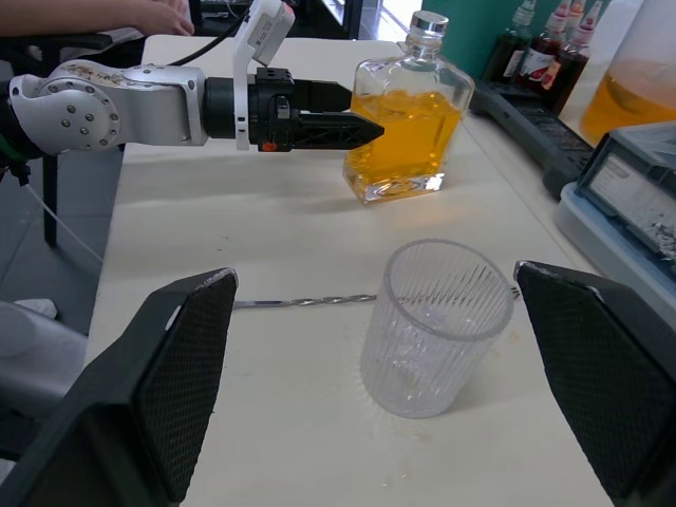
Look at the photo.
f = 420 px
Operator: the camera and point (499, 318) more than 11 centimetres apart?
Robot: Yes.
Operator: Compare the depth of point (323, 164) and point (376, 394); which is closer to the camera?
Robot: point (376, 394)
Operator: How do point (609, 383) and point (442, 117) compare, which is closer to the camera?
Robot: point (609, 383)
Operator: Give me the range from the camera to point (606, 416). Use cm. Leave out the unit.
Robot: 7.0
